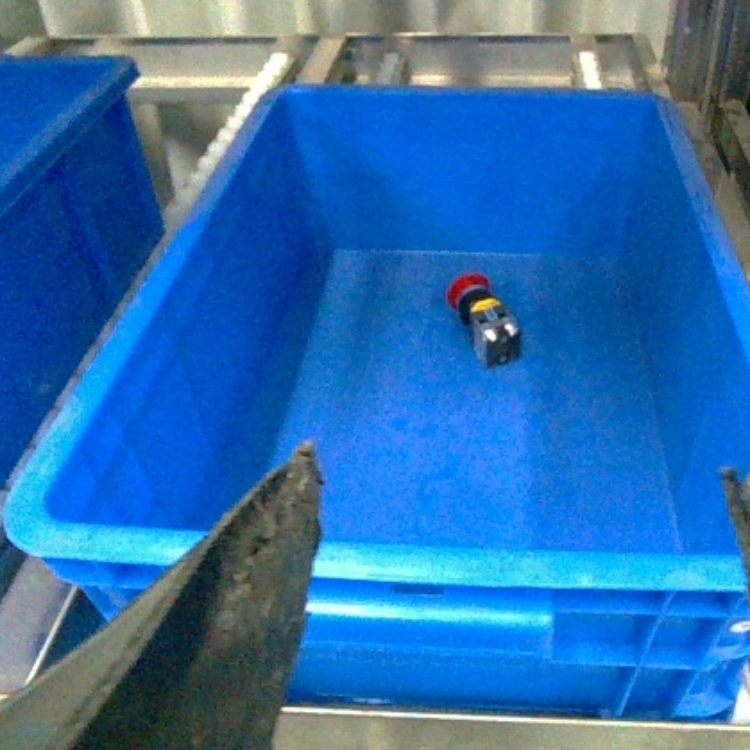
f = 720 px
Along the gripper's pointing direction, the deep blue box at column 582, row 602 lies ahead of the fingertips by 10.4 centimeters.
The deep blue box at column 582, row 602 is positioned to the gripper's right.
